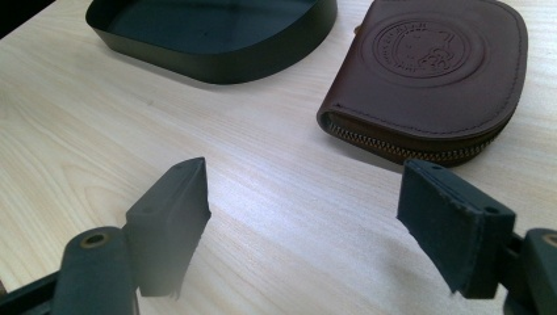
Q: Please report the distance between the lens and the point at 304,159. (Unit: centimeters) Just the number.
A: 16.8
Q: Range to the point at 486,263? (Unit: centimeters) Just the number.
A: 6.6
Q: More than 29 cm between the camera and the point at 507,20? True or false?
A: False
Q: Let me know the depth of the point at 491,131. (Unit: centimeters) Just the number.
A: 12.4
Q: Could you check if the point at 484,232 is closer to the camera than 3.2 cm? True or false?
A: False
